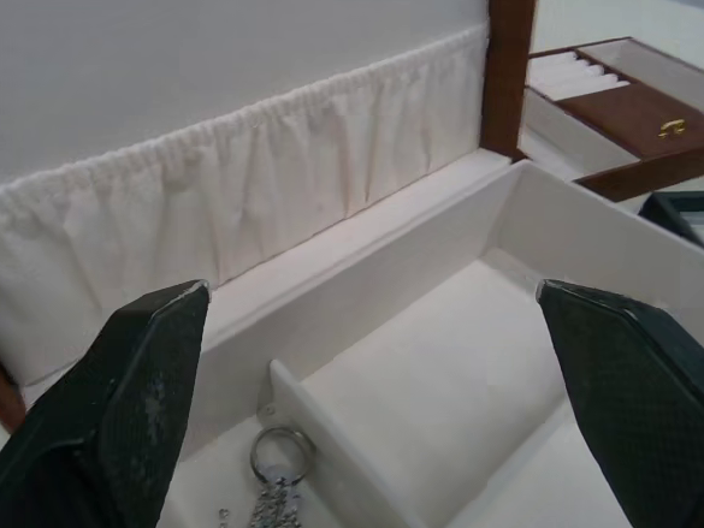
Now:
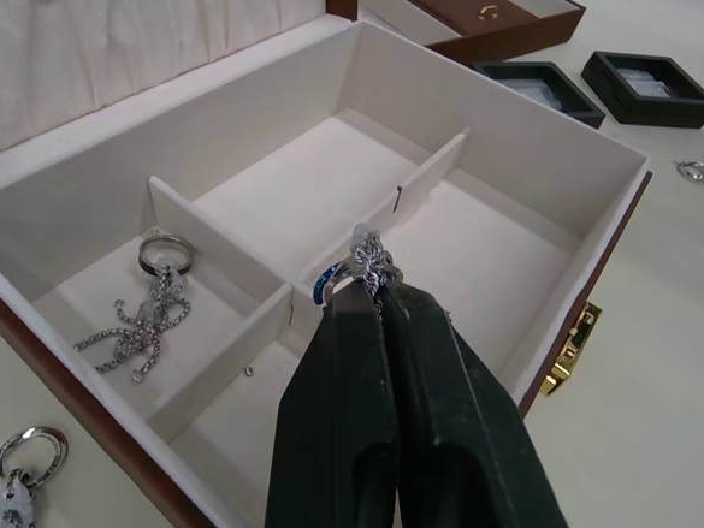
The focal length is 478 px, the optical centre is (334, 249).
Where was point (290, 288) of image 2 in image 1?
out of view
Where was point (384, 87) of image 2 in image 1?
[545, 237]
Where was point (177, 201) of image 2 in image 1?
[298, 397]
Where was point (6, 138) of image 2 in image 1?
hidden
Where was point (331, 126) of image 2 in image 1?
[476, 274]
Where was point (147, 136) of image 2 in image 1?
[272, 322]
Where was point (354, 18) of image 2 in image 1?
[512, 154]
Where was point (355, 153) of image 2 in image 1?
[505, 314]
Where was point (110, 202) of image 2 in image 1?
[226, 393]
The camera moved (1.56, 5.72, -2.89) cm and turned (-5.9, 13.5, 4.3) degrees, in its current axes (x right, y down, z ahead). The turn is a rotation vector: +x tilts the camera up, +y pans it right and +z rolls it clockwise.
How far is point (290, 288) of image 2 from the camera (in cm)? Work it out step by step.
In image 1: out of view, so can't triangulate
Depth ≈ 17.2 cm
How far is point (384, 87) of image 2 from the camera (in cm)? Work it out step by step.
In image 1: (545, 237)
Lens distortion: small
Without the rotation = (545, 237) rotated by (5.9, -13.5, -4.3) degrees = (419, 179)
Disparity in y = 179 - 87 = 92 px
Pixels from centre = 179 - 249 = -70 px
Depth = (focal length × move down - pixels from centre × move ahead) / disparity = (478 × 5.72 - (-70) × (-2.89)) / 92 = (2734.16 - 202.3) / 92 = 2531.86 / 92 = 27.5 cm
